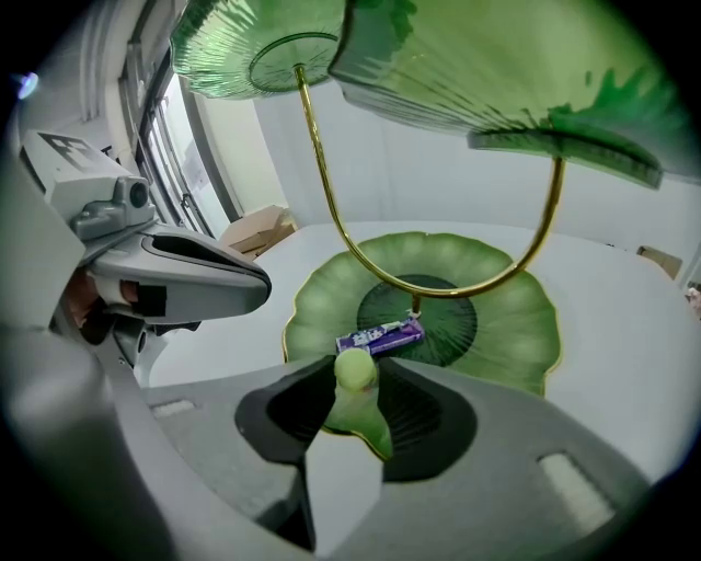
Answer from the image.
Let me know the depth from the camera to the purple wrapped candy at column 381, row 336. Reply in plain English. In camera coordinates, the purple wrapped candy at column 381, row 336 has a depth of 0.134 metres.
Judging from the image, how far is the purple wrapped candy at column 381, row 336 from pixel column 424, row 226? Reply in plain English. The direct distance between the purple wrapped candy at column 381, row 336 and pixel column 424, row 226 works out to 0.301 metres.
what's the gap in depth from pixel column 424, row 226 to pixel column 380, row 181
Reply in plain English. The depth of pixel column 380, row 181 exceeds that of pixel column 424, row 226 by 0.092 metres.
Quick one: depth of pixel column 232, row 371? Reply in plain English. From the lens, pixel column 232, row 371 is about 0.167 metres away.
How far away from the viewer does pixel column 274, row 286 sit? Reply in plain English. The camera sees pixel column 274, row 286 at a depth of 0.296 metres.
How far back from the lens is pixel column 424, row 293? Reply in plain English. The depth of pixel column 424, row 293 is 0.139 metres.
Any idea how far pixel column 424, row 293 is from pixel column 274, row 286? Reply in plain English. The vector from pixel column 424, row 293 to pixel column 274, row 286 has a length of 0.264 metres.
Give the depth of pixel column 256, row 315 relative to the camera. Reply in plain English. The image puts pixel column 256, row 315 at a depth of 0.244 metres.
